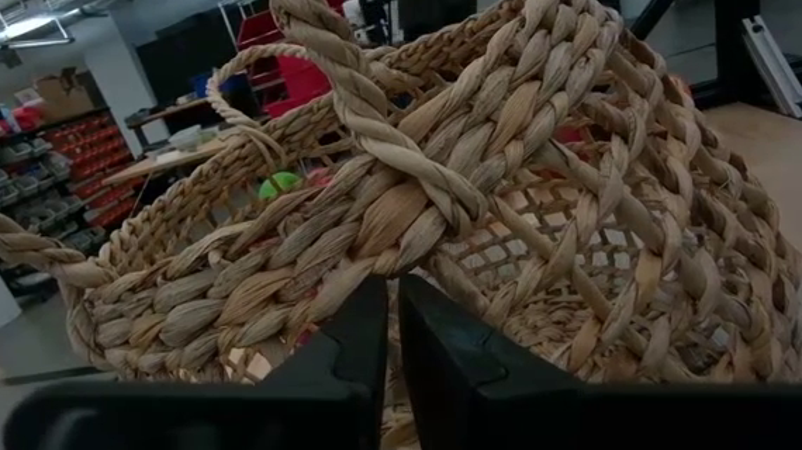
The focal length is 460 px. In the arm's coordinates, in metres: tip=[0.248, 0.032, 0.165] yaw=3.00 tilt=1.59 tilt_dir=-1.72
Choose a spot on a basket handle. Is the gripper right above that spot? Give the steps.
Basket handle: pixel (397, 145)
Where the gripper would land: (400, 298)
Offset right in the image ≈ 0.009 m
Offset up in the image ≈ 0.015 m
Image right, in the arm's axes = (cos(yaw), sin(yaw)) = (cos(3.00), sin(3.00)) = (-0.990, 0.141)
Image up, in the arm's axes = (-sin(yaw), cos(yaw)) = (-0.141, -0.990)
Move = offset right × image right + offset up × image up = 0.009 × (-0.990, 0.141) + 0.015 × (-0.141, -0.990) = (-0.011, -0.014) m
New position = tip + move = (0.248, 0.032) + (-0.011, -0.014) = (0.237, 0.018) m
Distance to move = √((-0.011)² + (-0.014)²) = 0.018 m
Lined up (within 0.02 m)? 0.018 < 0.02, so yes
